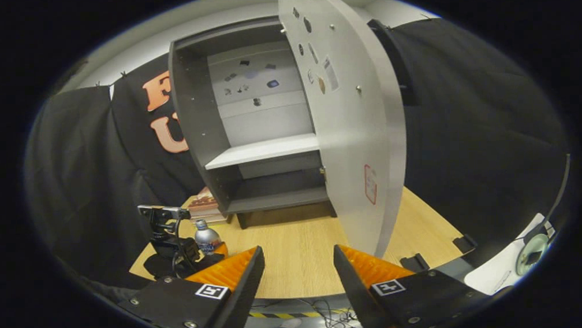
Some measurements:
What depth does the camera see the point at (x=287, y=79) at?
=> 31.9 in.
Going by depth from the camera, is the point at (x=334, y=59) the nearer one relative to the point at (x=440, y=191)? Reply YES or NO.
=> YES.
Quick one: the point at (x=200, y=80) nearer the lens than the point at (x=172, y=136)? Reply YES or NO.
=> YES.
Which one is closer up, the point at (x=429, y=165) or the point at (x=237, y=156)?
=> The point at (x=237, y=156).
